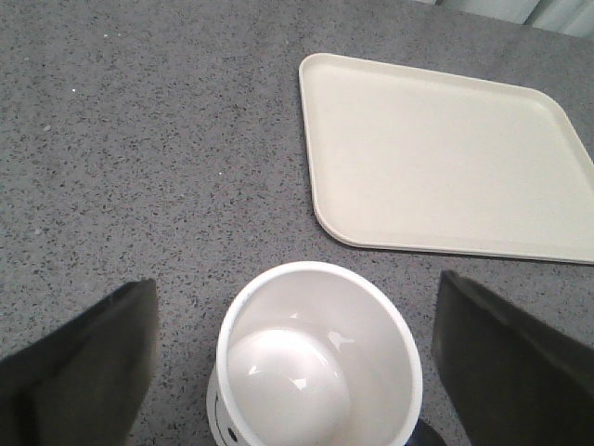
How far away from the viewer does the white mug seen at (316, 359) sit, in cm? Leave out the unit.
28.6
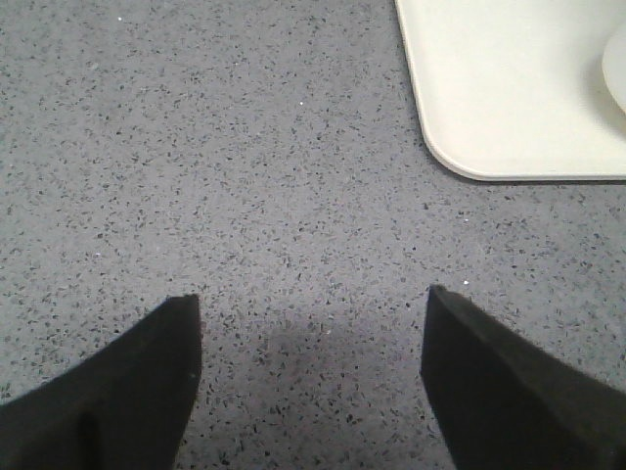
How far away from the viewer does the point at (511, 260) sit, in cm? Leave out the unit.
26.0
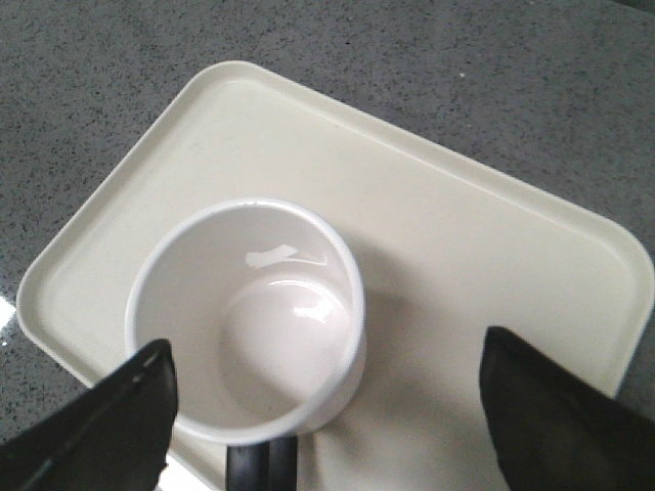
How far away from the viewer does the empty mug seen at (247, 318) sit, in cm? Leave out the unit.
28.1
